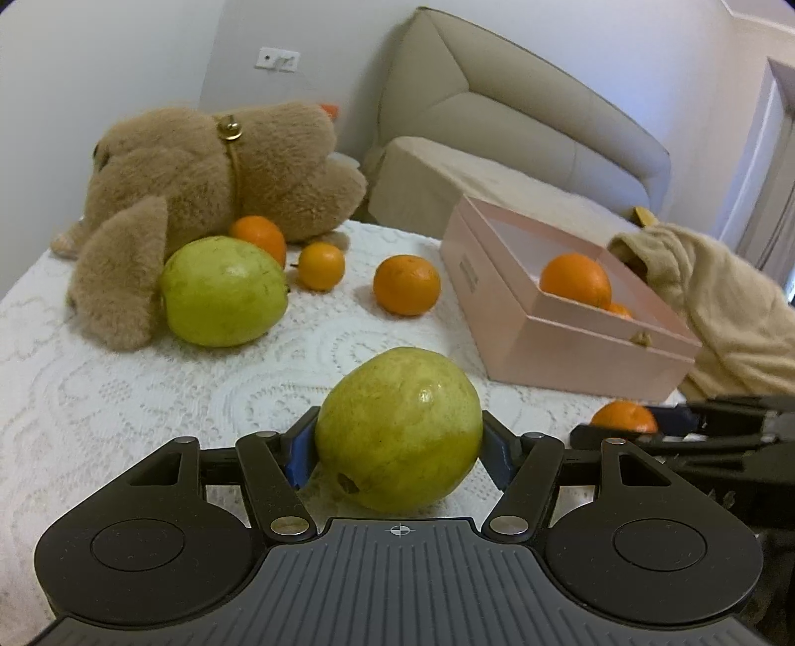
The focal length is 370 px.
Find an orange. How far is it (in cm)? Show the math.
Location: (407, 285)
Endpoints: (372, 285), (440, 285)
Size in pixels = 440 - 372 = 68 px
True size: about 4.8 cm
Depth = focal length * true size / size in pixels = 370 * 4.8 / 68 = 26.1 cm
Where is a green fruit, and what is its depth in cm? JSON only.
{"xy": [398, 431], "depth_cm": 10.7}
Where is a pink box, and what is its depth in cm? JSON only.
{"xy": [534, 337], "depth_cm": 21.4}
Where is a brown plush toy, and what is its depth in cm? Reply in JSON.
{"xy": [175, 176], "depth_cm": 18.2}
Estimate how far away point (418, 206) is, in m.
1.00
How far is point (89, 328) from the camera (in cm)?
15.4
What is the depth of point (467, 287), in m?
0.29
